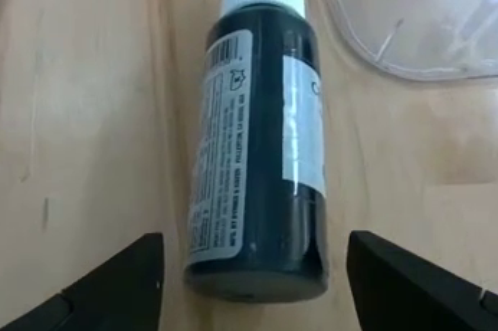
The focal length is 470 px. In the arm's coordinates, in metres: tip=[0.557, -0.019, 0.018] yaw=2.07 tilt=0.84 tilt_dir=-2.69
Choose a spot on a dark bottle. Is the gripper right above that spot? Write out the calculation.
Dark bottle: at (255, 150)
Spot straight below the gripper: (268, 257)
Offset right in the image ≈ -0.004 m
Offset up in the image ≈ 0.022 m
Image right, in the arm's axes = (cos(yaw), sin(yaw)) = (cos(2.07), sin(2.07)) = (-0.479, 0.878)
Image up, in the arm's axes = (-sin(yaw), cos(yaw)) = (-0.878, -0.479)
Move = offset right × image right + offset up × image up = -0.004 × (-0.479, 0.878) + 0.022 × (-0.878, -0.479) = (-0.017, -0.014) m
Target = tip + move = (0.557, -0.019) + (-0.017, -0.014) = (0.540, -0.033) m
Distance to move = √((-0.017)² + (-0.014)²) = 0.022 m
Lined up (within 0.02 m)? 0.022 ≥ 0.02, so no
